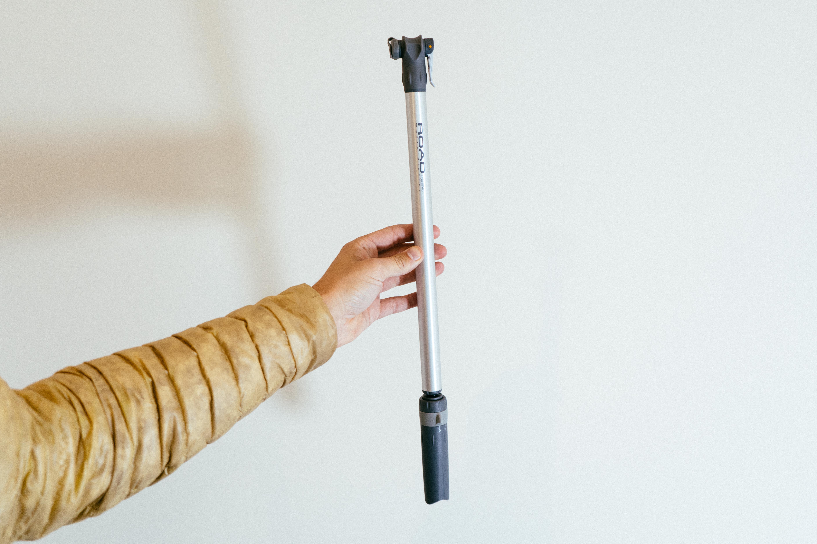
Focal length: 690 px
estimated 3D distance, the silver metal tube at (422,241) to the jacket cuff at (305,326) (millimeters):
148
the jacket cuff at (305,326) vs point (791,233) closest:
jacket cuff at (305,326)
distant one of the black rubber grip at (435,451), point (598,347):
point (598,347)
Euclidean distance the black rubber grip at (435,451) to point (791,233) (millimeters):
465
camera range to the silver metal tube at (422,241) (millimeters):
678
sensor-to-point (691,229) distance (millimeters):
775
measured distance point (154,370) to point (691,229) (millimeters):
584
